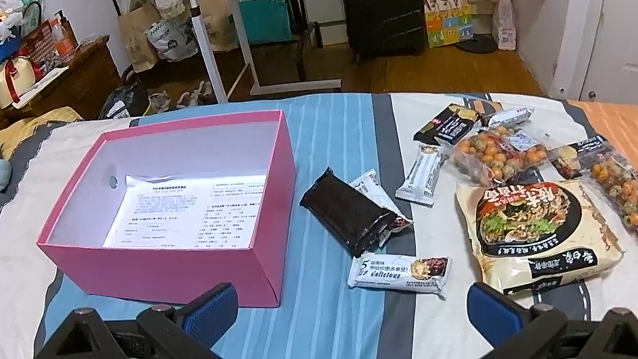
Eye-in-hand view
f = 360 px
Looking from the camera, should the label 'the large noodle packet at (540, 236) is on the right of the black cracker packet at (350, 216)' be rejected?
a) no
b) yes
a) no
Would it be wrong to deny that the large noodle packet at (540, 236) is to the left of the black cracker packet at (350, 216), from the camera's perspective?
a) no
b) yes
a) no
